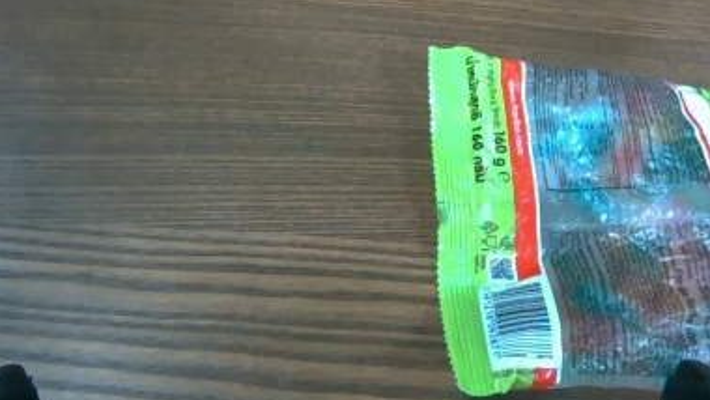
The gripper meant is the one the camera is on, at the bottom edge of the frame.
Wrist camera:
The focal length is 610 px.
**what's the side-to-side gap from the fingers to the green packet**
10.9 centimetres to the right.

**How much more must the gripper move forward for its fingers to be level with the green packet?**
11.2 centimetres.

